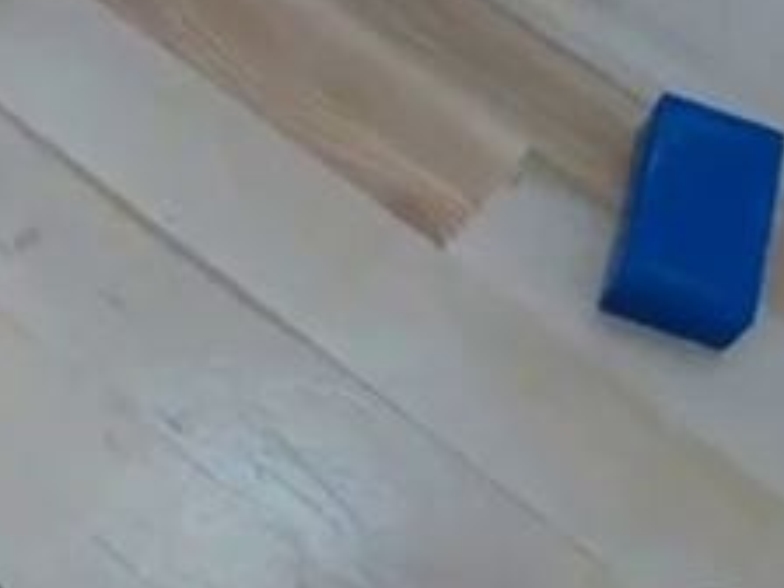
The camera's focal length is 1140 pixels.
- To push the blue block at [684, 278] off the farther of the photo's left and right edges, which side of it do I poke, left or right? Answer in JSON.
- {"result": "right"}
- Turning the image 90 degrees counterclockwise, in which half would the blue block at [684, 278] land, top or bottom? Answer in JSON.
- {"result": "top"}
